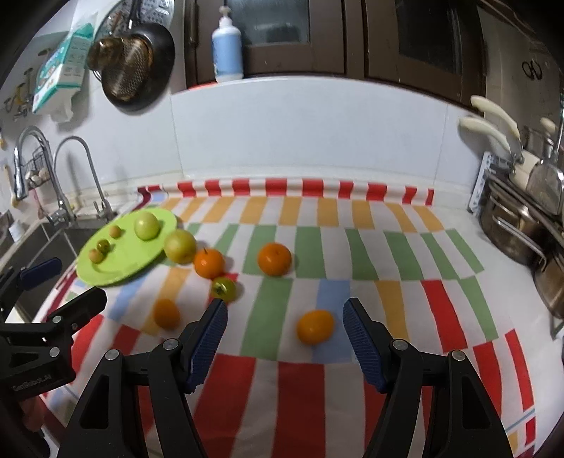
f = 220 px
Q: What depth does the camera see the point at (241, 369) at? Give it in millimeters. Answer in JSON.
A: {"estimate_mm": 174}
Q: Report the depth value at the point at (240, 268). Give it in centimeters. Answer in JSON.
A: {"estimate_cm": 28.2}
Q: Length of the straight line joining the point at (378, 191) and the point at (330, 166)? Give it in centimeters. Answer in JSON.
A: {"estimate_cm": 11.3}
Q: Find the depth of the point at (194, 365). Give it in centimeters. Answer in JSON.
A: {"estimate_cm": 6.5}
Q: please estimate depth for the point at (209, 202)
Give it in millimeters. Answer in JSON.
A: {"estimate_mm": 440}
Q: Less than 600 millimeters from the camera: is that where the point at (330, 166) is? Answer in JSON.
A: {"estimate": true}
